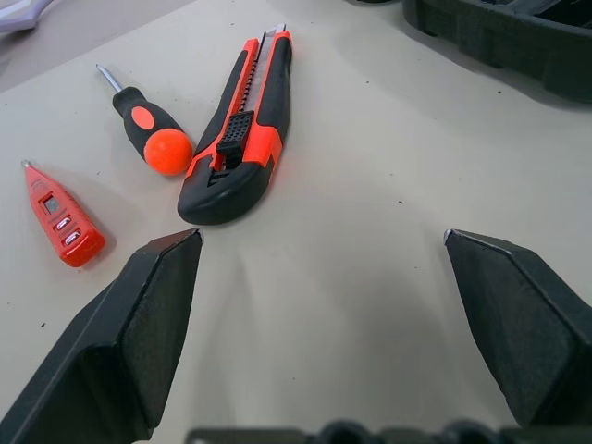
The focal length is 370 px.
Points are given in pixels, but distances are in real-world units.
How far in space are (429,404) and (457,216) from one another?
0.06m

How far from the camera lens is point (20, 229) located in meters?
0.17

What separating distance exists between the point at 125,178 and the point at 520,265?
0.17 m

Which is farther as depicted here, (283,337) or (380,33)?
(380,33)

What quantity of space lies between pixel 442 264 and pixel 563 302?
0.155 feet

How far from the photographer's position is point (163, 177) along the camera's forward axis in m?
0.17

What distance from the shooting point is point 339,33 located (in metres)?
0.20

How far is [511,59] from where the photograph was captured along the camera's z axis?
5.52 inches

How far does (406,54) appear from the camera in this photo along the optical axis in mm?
175

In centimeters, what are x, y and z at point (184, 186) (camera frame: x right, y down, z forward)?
(-4.5, -1.6, 14.9)

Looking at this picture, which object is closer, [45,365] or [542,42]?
[45,365]

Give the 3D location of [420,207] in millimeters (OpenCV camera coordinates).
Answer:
(42, -6, 124)

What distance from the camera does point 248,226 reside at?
13.8cm

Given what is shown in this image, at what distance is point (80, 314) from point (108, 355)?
11 millimetres

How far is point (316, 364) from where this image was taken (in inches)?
4.03

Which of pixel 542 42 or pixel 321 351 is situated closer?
pixel 321 351

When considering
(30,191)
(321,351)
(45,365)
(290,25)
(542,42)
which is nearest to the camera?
(45,365)

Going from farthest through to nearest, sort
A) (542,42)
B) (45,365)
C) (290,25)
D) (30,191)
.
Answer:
(290,25) > (30,191) > (542,42) > (45,365)

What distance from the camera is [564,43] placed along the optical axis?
12.1 cm

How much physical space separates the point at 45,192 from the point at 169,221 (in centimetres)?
7.7

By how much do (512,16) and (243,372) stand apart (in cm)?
15.3

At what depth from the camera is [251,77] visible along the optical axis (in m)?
0.18

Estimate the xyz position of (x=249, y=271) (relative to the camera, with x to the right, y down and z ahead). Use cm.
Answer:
(-1.6, 1.6, 12.7)
